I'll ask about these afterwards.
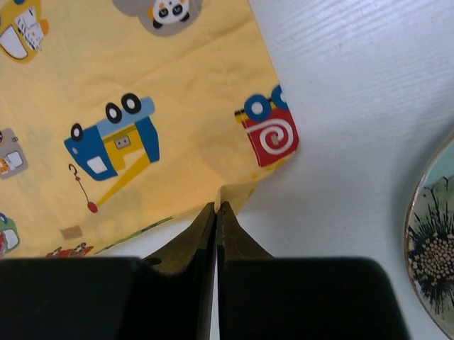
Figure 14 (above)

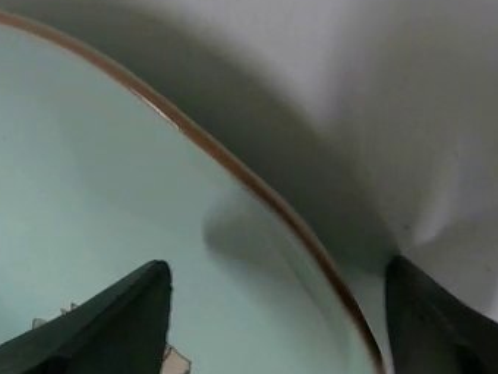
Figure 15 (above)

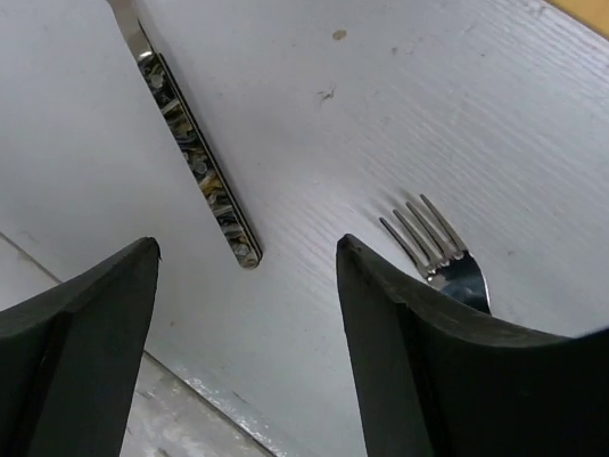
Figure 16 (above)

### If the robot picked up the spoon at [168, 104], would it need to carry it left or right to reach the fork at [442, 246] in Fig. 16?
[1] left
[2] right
[2] right

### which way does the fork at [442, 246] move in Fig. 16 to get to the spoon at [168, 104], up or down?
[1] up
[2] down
[1] up

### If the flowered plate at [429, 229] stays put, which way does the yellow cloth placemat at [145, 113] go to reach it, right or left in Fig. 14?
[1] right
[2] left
[1] right

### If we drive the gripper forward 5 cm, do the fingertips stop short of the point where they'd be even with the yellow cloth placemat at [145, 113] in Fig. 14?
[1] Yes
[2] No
[1] Yes

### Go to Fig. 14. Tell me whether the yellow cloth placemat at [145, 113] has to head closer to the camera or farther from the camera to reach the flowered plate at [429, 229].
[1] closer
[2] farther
[1] closer

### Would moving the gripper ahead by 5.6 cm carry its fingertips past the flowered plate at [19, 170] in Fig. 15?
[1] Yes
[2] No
[1] Yes

